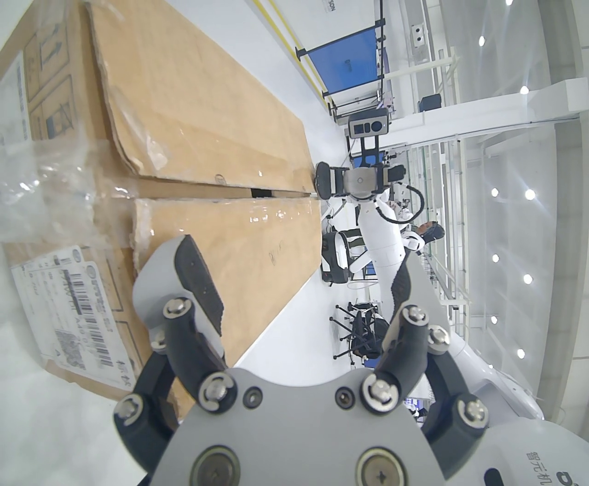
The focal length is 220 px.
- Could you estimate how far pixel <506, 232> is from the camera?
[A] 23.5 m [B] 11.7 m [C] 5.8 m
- C
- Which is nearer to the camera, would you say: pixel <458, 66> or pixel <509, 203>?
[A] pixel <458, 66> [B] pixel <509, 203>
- A
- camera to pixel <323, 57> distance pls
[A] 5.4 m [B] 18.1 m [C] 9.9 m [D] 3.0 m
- D
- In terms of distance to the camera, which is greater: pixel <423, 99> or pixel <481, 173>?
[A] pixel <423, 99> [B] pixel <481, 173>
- B
